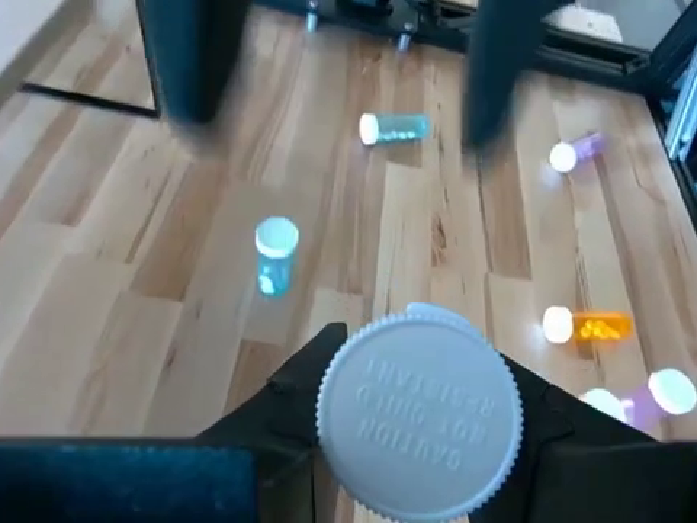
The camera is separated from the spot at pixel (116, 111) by 41.2 cm.
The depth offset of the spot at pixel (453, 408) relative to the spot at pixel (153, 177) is -32.0 cm.
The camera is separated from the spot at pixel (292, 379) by 7.5 cm.
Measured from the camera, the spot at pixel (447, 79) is 52.2 cm away.
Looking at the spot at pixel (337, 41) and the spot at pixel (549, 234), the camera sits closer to the spot at pixel (549, 234).
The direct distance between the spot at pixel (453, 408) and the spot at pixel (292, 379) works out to 2.6 cm.
